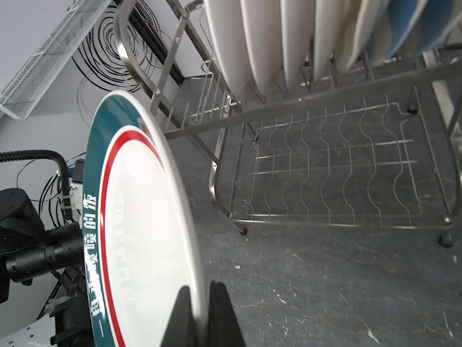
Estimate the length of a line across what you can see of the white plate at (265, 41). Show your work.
Physical size ≈ 2.6 cm
Opposite edges: (243, 24), (279, 23)
Size in the image = √((279 - 243)² + (24 - 23)²) = 36 px
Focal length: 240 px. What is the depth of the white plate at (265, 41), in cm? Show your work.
Depth = focal length · physical size / size in the image = 240 · 2.6 / 36 = 17.3 cm
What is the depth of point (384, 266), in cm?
35.6
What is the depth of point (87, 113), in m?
0.75
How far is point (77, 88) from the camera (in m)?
0.72
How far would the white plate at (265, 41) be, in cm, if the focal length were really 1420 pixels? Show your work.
Depth = focal length · physical size / size in the image = 1420 · 2.6 / 36 = 102.6 cm
